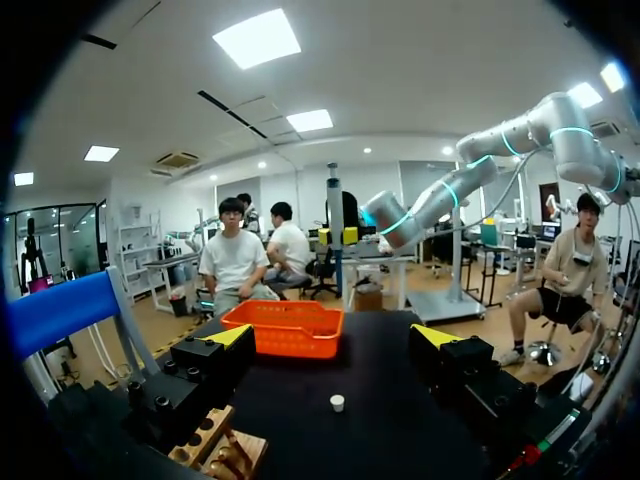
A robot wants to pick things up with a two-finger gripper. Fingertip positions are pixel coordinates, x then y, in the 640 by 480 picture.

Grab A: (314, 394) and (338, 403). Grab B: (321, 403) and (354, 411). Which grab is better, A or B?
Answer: B

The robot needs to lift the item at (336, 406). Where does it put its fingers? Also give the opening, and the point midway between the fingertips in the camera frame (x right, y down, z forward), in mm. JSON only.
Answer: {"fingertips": [[325, 407], [350, 406]], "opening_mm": 41, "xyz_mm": [13, 259, 280]}

